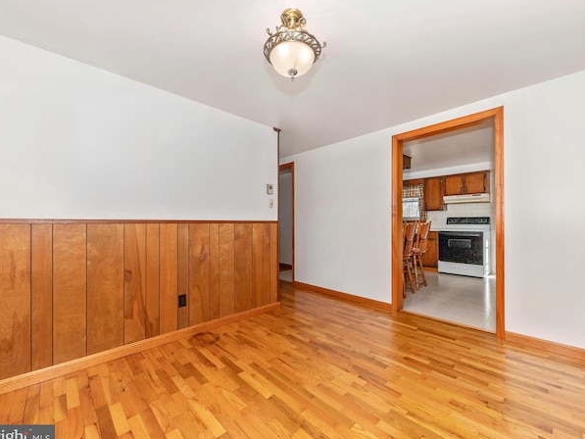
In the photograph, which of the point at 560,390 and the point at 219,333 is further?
the point at 219,333

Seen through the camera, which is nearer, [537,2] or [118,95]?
[537,2]

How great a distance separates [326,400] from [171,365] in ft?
3.86

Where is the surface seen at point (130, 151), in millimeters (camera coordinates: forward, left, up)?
(2169, 1361, 577)

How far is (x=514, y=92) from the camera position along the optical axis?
2.31m

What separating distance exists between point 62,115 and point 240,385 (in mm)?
2286

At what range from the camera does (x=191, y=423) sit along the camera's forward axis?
1.41m

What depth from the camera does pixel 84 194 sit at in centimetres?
196

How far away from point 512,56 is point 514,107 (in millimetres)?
686

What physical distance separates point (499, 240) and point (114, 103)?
141 inches

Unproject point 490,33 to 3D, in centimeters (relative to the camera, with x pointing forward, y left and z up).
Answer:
(160, -124, 116)

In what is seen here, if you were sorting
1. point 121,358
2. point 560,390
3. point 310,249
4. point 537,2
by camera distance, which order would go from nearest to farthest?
point 537,2
point 560,390
point 121,358
point 310,249

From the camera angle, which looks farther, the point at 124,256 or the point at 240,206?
the point at 240,206

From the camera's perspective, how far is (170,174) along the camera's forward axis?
2.39 metres

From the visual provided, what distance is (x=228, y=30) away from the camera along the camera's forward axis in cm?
157

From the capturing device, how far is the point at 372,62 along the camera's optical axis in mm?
1880

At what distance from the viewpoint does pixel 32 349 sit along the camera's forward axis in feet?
5.78

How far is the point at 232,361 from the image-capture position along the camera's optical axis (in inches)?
79.6

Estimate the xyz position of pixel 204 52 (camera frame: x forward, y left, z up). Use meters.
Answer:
(1.78, 0.61, 1.17)

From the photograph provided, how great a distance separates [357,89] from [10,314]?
305cm

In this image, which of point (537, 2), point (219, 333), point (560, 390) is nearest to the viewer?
point (537, 2)

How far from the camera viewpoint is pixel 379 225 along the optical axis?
131 inches

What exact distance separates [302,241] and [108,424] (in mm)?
3270
